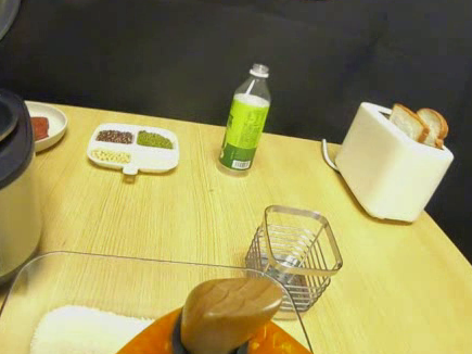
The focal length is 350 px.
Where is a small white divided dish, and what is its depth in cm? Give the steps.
Position in the image: (134, 157)
Opposite edges: (88, 146), (178, 153)
Span in the image = √((178 - 88)² + (153 - 146)²) = 90 px
Physical span ≈ 15.8 cm
Distance = focal length × physical span / span in the image = 350 × 15.8 / 90 = 61.4 cm
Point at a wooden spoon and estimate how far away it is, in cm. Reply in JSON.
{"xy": [230, 304], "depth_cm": 10.5}
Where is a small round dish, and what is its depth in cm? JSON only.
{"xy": [42, 111], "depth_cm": 66.9}
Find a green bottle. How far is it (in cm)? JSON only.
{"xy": [250, 109], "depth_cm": 52.7}
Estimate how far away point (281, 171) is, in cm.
63.8
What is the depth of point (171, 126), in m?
0.745
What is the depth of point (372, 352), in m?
0.282
